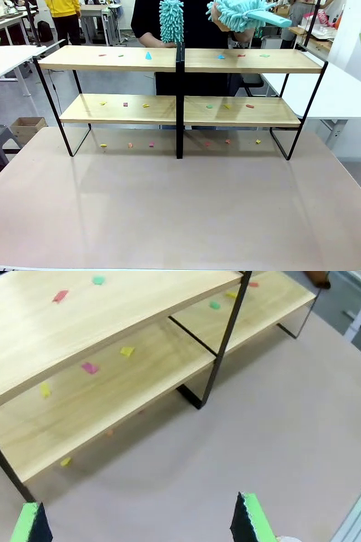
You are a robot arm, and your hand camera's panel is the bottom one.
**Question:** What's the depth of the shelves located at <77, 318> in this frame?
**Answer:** 0.355 m or so.

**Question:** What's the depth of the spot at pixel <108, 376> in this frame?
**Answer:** 0.540 m or so.

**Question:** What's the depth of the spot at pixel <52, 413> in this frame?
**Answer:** 0.485 m or so.

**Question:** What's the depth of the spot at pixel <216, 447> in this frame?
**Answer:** 0.685 m or so.

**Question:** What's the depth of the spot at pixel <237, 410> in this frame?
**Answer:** 0.749 m or so.

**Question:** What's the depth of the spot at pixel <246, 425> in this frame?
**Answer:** 0.728 m or so.

